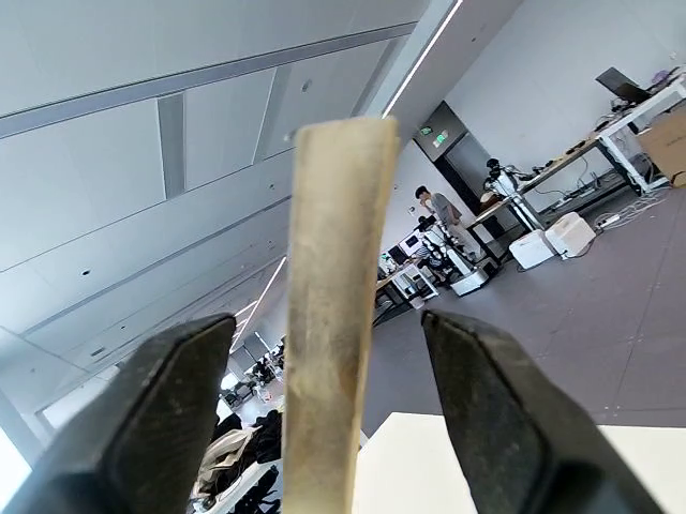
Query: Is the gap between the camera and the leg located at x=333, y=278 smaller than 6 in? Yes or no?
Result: Yes.
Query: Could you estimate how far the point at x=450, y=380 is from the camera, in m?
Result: About 0.083 m.
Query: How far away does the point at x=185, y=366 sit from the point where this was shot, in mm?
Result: About 71 mm.
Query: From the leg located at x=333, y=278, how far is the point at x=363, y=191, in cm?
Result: About 2.4 cm.
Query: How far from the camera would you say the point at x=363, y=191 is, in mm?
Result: About 85 mm.
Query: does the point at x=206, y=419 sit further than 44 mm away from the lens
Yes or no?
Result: Yes.
